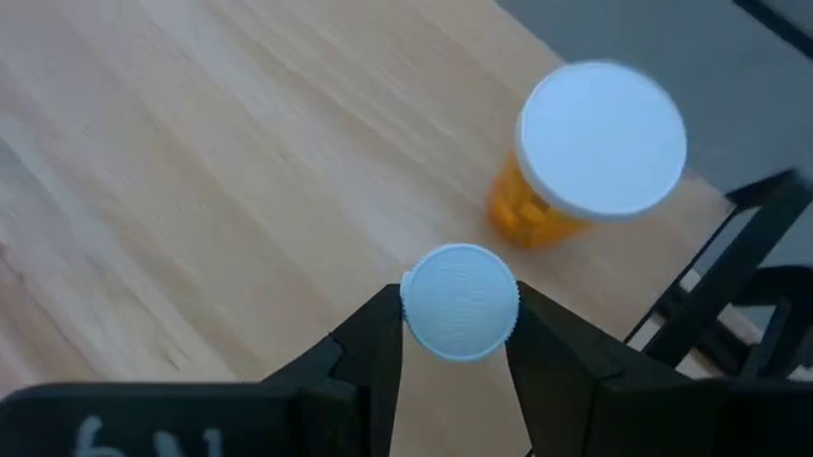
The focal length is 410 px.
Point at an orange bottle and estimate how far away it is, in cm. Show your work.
Position in the image: (578, 160)
Edges: (552, 73), (603, 220)
Apparent size = sqrt((603 - 552)**2 + (220 - 73)**2) = 156 px
Actual size ~ 4.2 cm
Distance from the camera = focal length * actual size / apparent size = 410 * 4.2 / 156 = 11.0 cm
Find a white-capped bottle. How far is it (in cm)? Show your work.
Position in the image: (602, 142)
Edges: (553, 72), (602, 220)
Apparent size = sqrt((602 - 553)**2 + (220 - 72)**2) = 156 px
Actual size ~ 4.3 cm
Distance from the camera = focal length * actual size / apparent size = 410 * 4.3 / 156 = 11.3 cm
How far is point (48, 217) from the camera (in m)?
0.32
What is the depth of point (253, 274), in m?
0.17
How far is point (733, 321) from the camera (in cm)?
29.0
